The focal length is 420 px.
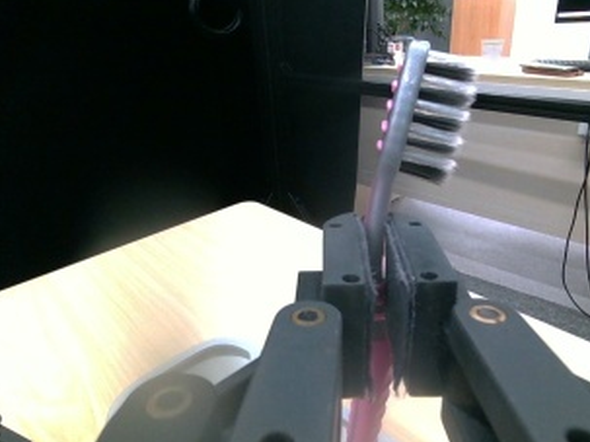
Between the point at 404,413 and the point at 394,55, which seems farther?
the point at 394,55

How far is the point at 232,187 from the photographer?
5.297 feet

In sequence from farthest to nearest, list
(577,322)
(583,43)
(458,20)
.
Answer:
(458,20)
(583,43)
(577,322)

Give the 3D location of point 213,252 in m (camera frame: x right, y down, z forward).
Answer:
(-0.106, 0.041, 0.563)

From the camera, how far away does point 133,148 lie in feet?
4.334

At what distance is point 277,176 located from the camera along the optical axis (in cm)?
161.0

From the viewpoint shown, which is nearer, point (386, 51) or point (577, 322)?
point (577, 322)

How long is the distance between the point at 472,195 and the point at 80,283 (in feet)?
4.408

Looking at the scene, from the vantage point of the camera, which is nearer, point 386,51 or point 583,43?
point 386,51

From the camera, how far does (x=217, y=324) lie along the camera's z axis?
425 mm

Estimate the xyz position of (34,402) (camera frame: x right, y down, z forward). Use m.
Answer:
(-0.211, 0.147, 0.356)

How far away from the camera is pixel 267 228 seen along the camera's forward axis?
60.9cm

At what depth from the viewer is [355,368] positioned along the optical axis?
79 mm

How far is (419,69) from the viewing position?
8.6cm

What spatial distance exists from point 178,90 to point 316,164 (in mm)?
516

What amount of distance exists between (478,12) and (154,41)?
301.2 cm

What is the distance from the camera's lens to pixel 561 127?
1197 millimetres

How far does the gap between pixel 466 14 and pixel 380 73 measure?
2482 millimetres

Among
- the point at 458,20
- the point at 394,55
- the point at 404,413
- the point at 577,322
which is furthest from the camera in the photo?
the point at 458,20

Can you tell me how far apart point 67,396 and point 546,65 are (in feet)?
4.774

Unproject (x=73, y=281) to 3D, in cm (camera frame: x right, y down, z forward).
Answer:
(-26.4, 7.2, 52.4)

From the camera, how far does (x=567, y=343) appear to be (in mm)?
358

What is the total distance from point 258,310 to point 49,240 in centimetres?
102.4
